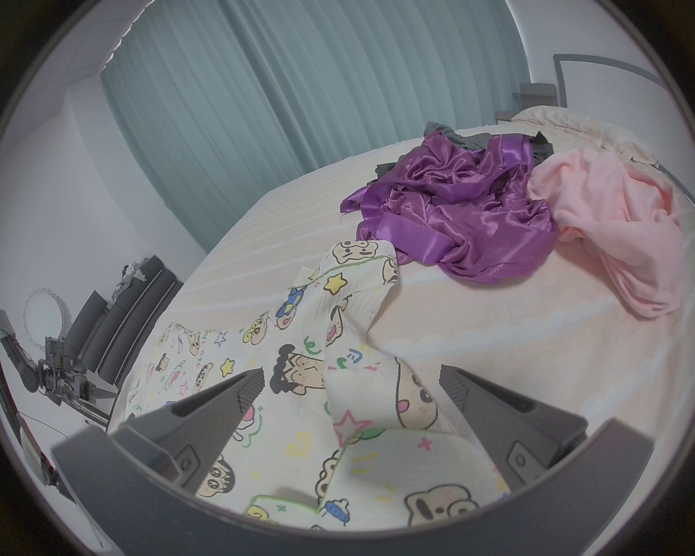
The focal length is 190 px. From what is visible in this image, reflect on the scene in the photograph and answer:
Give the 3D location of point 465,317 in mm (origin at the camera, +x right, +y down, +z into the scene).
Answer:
(101, 34, 142)

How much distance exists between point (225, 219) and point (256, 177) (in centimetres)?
59.7

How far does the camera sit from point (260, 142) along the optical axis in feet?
3.58

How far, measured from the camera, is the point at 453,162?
0.21 m

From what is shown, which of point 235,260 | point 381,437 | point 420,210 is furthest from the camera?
point 235,260

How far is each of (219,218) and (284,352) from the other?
197.2 cm

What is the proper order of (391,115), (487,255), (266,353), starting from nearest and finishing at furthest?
1. (487,255)
2. (266,353)
3. (391,115)

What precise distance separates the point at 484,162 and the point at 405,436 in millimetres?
299

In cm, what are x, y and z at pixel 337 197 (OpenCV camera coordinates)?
(-2.4, -20.5, 45.4)

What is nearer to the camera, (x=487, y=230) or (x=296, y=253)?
(x=487, y=230)

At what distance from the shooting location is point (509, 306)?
0.13 meters

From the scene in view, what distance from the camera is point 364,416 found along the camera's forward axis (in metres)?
0.10

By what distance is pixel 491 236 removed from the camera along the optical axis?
0.15 meters

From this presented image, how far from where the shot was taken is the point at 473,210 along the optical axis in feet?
0.57

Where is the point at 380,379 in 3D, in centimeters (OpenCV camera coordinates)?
(2.1, 6.5, 11.1)

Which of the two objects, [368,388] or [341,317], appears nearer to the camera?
[368,388]

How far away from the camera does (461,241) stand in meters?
0.16

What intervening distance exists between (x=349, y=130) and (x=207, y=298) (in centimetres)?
122.7

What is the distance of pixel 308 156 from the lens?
3.792 ft

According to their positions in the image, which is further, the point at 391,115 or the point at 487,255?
the point at 391,115

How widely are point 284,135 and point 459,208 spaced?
1371 millimetres

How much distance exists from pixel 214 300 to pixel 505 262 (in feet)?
1.47

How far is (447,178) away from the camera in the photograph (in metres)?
0.20
